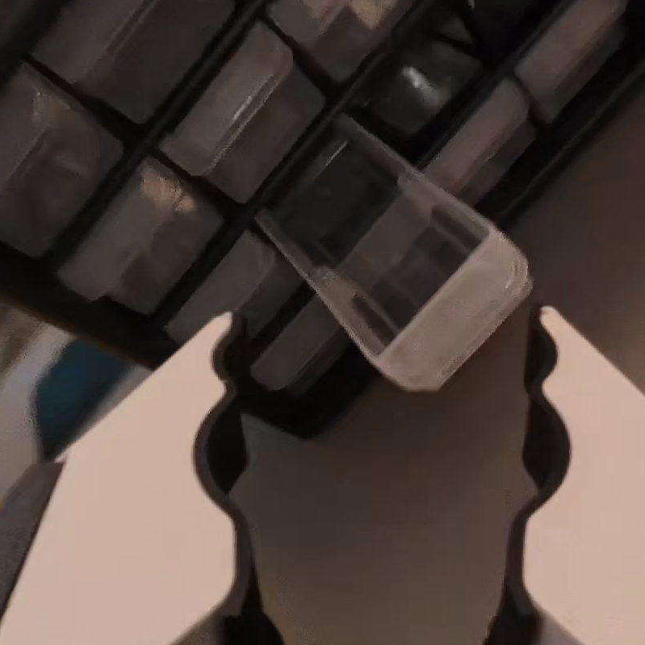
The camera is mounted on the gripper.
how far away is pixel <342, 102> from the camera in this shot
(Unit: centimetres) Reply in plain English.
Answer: The range from the camera to pixel <342, 102> is 25.7cm.
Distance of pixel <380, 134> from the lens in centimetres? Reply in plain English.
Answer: Pixel <380, 134> has a depth from the camera of 28.2cm.
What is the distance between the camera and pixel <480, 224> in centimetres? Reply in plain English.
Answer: The camera is separated from pixel <480, 224> by 19.7cm.
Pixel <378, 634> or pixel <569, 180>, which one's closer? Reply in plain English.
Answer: Looking at pixel <569, 180> and pixel <378, 634>, what sits nearer the lens is pixel <378, 634>.
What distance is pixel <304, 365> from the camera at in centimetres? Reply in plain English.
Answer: From where the picture was taken, pixel <304, 365> is about 30.4cm away.
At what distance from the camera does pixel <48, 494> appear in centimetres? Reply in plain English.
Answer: Pixel <48, 494> appears at a camera distance of 8.9cm.
